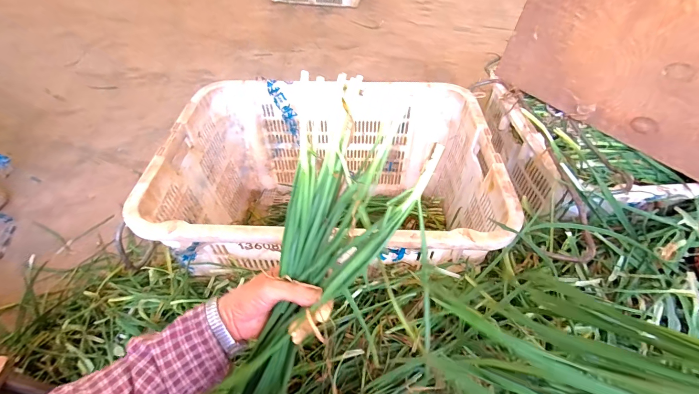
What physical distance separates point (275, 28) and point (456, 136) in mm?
1437

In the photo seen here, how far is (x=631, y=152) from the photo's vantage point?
24.66 inches

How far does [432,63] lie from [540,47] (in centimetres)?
94.4

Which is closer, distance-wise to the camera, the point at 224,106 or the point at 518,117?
the point at 518,117

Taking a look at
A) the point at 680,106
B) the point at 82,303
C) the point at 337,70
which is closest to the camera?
the point at 680,106

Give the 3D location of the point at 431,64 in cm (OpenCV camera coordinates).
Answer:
(40.4, -65.1, 157.7)

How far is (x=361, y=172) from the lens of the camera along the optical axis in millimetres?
1003

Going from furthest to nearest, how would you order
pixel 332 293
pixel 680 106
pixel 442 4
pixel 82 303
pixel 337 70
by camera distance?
pixel 442 4 > pixel 337 70 > pixel 82 303 > pixel 680 106 > pixel 332 293

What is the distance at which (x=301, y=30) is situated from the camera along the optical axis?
5.765 ft

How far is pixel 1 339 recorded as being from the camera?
28.80 inches

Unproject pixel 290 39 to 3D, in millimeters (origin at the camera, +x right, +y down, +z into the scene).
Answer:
(-317, -837, 1706)

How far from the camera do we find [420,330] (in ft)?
1.582

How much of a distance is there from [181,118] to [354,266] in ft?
1.923

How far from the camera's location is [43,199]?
1.028m

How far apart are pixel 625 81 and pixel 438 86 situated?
357 millimetres

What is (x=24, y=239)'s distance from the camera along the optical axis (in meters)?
0.875

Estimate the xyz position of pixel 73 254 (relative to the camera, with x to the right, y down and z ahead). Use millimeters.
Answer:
(-767, 159, 889)

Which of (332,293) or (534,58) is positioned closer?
(332,293)

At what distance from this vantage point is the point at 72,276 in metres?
0.821

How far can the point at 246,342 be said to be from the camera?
0.348 meters

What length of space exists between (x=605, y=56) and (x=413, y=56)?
1.107 meters

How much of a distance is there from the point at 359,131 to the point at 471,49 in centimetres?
115.2
